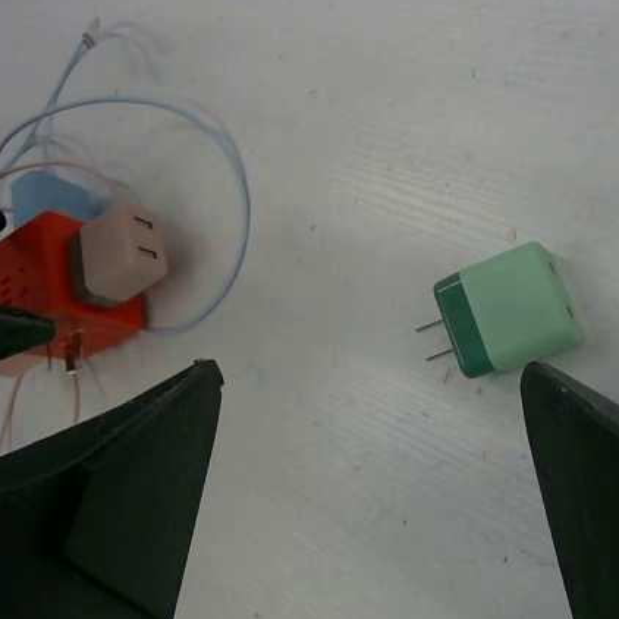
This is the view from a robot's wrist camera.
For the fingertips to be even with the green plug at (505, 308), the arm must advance 5.4cm.
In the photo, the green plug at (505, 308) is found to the right of the gripper.
